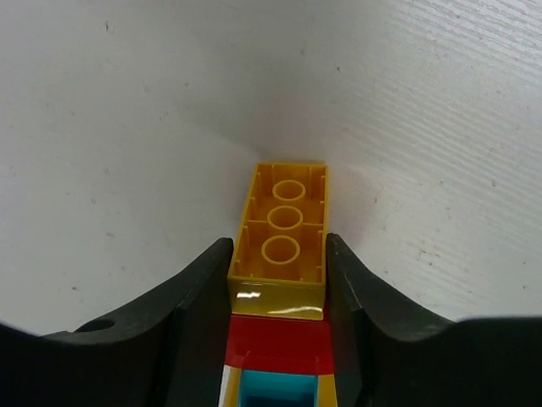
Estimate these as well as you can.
* **excess range of the point at [388, 122] relative to the point at [276, 293]:** 31mm.
* **less depth (the point at [507, 264] vs the point at [15, 182]):** The point at [507, 264].
* **which farther the point at [31, 24] or the point at [129, 316]:** The point at [31, 24].
* **the point at [24, 88] z-depth:** 190mm.
* **real distance the point at [31, 24] to the point at [129, 316]:** 155mm.
* **the point at [15, 182] to the point at [24, 88] dist:** 52mm.
